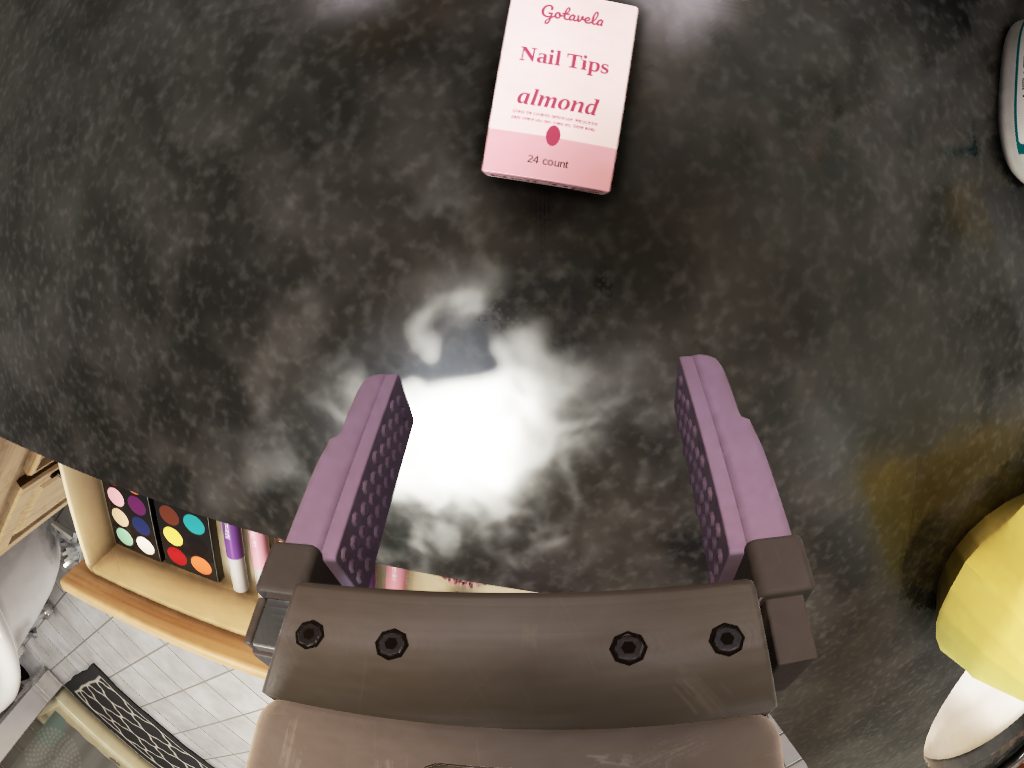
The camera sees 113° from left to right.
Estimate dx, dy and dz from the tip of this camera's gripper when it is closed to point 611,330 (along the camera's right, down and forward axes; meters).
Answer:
(0.036, -0.025, 0.091)

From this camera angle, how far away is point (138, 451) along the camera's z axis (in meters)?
0.260

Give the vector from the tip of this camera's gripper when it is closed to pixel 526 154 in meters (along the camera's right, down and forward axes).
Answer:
(-0.001, -0.088, 0.053)

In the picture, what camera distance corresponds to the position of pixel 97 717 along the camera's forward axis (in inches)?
70.21

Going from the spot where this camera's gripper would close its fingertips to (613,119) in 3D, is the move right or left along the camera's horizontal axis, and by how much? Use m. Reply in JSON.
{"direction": "right", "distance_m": 0.032}

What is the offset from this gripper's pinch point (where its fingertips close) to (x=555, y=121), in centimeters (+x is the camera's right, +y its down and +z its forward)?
(1.0, -10.1, 4.9)

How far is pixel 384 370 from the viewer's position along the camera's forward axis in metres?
0.233

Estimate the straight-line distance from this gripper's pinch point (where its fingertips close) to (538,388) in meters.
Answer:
0.101

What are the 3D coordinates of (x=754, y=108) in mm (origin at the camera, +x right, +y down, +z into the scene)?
(105, -119, 186)

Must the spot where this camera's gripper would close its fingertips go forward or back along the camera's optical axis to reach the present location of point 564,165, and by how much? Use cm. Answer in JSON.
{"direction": "forward", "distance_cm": 5.4}

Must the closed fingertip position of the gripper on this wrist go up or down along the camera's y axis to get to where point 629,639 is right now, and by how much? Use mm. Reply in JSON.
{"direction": "down", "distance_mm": 31}

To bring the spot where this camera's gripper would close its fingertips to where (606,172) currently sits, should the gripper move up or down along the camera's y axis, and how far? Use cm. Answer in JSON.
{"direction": "up", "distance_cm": 8.2}

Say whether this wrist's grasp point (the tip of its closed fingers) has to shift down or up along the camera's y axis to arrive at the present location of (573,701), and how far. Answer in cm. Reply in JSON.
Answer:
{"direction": "down", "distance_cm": 3.7}

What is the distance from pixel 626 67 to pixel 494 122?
56mm

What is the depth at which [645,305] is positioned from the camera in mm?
217

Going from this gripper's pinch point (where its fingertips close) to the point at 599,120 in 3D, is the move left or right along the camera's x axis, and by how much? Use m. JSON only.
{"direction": "right", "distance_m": 0.026}

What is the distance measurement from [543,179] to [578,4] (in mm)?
75

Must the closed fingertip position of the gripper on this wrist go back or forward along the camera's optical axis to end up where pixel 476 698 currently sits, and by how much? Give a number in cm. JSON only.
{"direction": "back", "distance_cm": 7.4}

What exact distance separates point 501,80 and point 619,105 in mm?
46

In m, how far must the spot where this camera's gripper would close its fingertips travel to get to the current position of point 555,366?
0.099
